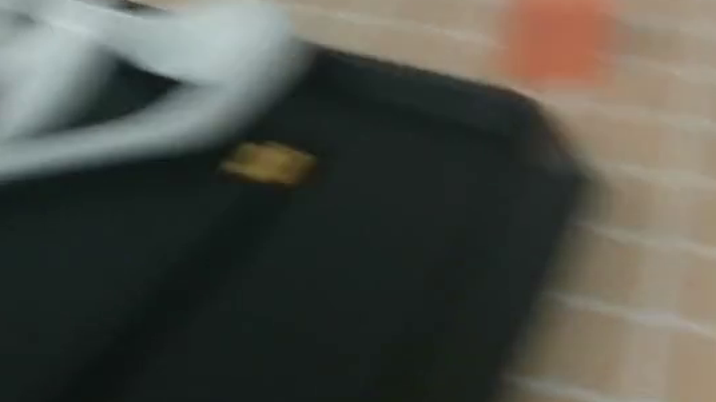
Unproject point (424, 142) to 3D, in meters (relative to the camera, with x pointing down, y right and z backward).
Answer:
(-0.021, 0.024, -0.432)

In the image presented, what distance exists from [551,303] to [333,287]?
67 millimetres

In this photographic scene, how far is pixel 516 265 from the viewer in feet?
1.210

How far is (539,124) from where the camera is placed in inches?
16.92

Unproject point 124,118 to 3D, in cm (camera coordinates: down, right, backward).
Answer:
(-2.9, -8.2, -42.0)

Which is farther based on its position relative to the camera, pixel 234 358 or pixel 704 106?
pixel 704 106

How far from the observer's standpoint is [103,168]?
0.405m

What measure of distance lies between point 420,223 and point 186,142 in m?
0.085

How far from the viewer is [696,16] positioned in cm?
52.2

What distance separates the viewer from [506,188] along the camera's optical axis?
0.412 m

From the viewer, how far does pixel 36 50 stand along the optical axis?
43.3 centimetres

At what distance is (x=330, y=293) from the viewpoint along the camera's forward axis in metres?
0.366

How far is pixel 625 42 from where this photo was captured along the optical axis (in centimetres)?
50.4

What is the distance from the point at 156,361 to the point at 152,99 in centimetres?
12.2

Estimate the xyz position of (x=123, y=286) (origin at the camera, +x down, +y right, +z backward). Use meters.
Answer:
(0.026, -0.071, -0.362)

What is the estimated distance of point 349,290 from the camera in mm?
367

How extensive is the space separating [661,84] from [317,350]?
0.678 feet

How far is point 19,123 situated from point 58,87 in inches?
0.89

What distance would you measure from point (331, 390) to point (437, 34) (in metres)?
0.213
